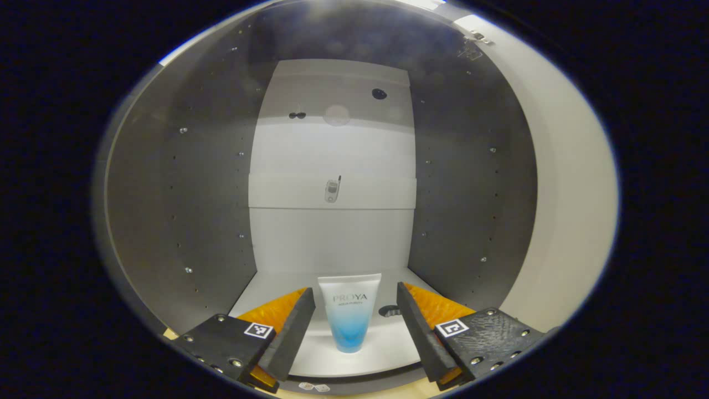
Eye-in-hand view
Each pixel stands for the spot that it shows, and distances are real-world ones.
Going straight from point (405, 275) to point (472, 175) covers 0.296 meters.
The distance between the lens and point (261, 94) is 0.307 meters.
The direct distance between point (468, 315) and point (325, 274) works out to 0.354 meters.
